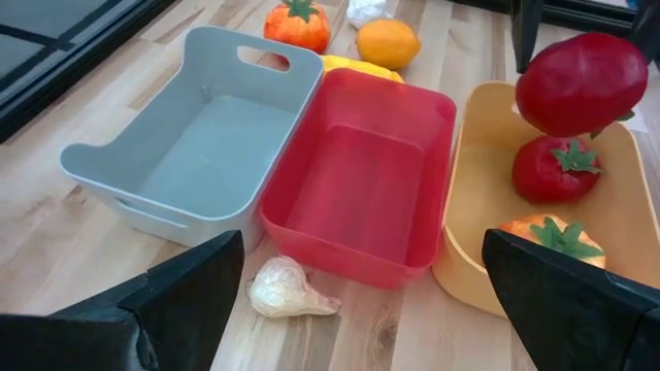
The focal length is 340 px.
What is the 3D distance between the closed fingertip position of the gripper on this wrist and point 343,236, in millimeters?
183

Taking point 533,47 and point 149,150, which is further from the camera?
point 149,150

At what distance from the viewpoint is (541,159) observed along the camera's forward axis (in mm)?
294

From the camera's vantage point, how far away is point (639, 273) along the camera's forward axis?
22.6 centimetres

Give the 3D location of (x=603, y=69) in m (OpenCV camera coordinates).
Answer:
(0.154, -0.068, 0.189)

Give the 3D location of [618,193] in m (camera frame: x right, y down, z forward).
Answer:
(0.233, 0.003, 0.271)

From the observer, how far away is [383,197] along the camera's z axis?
319 mm

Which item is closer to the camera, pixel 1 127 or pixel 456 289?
pixel 456 289

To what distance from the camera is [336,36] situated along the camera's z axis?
18.54 inches

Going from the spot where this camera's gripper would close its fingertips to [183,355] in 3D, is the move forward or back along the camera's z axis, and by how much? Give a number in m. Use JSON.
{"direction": "back", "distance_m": 0.036}

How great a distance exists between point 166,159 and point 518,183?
0.34 metres

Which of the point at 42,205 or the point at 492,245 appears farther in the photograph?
the point at 42,205

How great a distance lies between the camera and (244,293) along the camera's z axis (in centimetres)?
25.8

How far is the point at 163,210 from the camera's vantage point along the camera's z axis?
0.21m

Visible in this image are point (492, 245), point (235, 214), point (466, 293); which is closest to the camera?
point (492, 245)

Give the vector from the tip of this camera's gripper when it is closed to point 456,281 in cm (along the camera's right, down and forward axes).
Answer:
(7.8, 4.8, 13.0)

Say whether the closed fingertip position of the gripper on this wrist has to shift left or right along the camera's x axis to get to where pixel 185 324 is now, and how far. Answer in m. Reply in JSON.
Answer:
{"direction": "left", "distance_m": 0.043}

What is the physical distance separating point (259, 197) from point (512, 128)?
0.870 feet

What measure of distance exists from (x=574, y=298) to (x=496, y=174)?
30.0cm

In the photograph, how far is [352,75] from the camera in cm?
32.4

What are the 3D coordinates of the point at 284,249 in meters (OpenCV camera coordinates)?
(-0.038, 0.047, 0.259)

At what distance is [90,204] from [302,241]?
203mm

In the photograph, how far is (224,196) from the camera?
0.996ft

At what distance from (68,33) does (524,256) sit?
2.40 meters

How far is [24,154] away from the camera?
0.31 meters

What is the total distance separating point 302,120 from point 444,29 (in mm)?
361

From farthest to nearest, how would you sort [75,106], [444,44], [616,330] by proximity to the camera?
[444,44] → [75,106] → [616,330]
